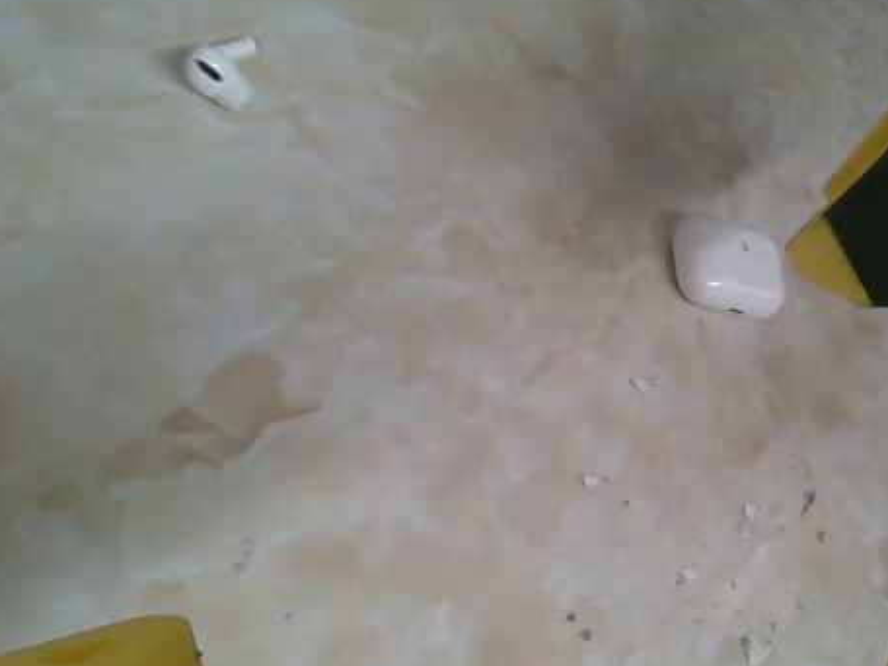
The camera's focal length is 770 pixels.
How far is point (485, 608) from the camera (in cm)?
24.9
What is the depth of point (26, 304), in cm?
20.8
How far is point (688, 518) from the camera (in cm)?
30.7
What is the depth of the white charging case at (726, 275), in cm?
36.2
